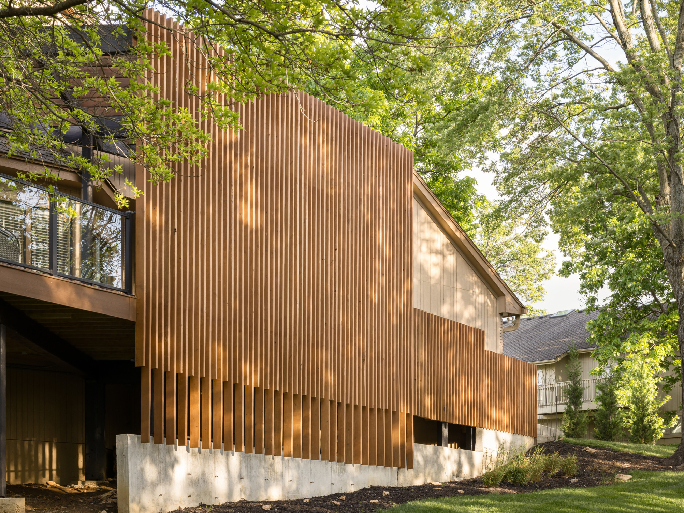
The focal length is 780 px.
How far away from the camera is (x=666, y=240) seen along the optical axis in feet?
55.6

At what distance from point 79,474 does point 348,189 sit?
24.2 ft

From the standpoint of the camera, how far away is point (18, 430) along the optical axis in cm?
1363

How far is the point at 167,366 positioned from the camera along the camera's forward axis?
10245 millimetres

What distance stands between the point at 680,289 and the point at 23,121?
13643 mm

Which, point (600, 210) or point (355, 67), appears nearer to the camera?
point (355, 67)

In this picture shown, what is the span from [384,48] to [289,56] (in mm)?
1229

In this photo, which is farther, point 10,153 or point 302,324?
point 302,324

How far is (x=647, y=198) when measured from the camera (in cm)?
1758

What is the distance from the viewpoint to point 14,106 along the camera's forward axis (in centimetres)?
854

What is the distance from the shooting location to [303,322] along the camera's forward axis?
12878 mm

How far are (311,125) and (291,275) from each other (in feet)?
9.16

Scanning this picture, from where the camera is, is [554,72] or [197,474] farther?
[554,72]

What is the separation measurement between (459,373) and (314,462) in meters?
5.22

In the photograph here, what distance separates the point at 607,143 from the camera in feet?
54.3

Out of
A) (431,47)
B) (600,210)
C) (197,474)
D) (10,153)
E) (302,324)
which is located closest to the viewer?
(431,47)

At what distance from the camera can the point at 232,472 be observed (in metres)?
11.1

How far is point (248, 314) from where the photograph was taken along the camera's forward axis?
38.7 feet

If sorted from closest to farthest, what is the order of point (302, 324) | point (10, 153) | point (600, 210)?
1. point (10, 153)
2. point (302, 324)
3. point (600, 210)

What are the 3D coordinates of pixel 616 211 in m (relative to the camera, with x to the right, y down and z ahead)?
(6.65, -1.08, 18.95)

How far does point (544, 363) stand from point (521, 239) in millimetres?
5926

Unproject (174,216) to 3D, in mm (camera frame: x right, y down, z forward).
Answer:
(-2309, -546, 10694)

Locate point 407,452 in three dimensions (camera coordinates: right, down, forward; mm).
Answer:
(1267, 3774, 15004)
